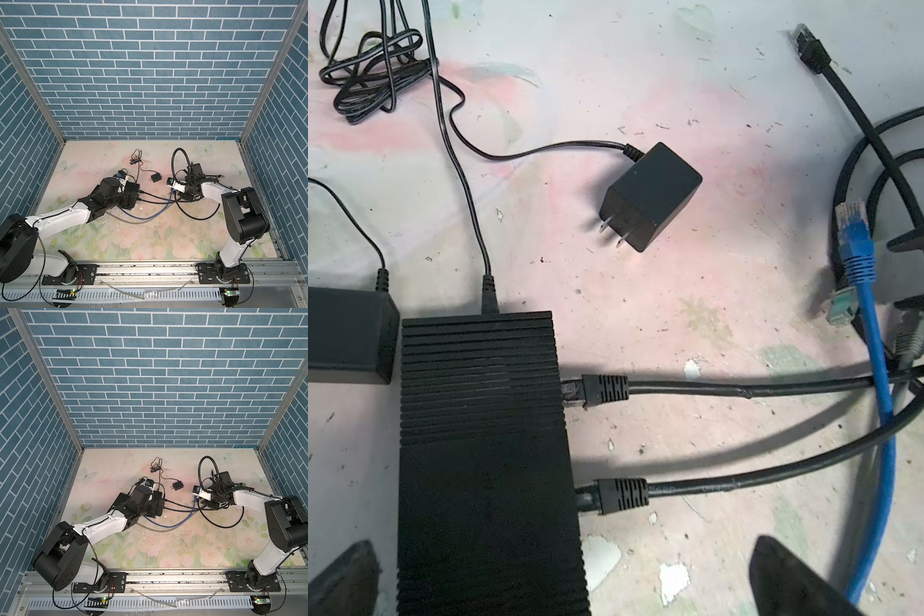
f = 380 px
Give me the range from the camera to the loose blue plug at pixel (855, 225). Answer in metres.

0.208 m.

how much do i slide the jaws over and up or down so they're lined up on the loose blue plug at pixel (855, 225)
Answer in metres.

0.164 m right, then 0.045 m up.

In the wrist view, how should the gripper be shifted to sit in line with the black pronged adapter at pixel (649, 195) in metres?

0.052 m right, then 0.058 m up.

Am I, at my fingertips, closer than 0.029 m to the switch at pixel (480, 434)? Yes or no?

No.

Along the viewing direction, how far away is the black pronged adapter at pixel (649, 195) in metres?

0.209 m.

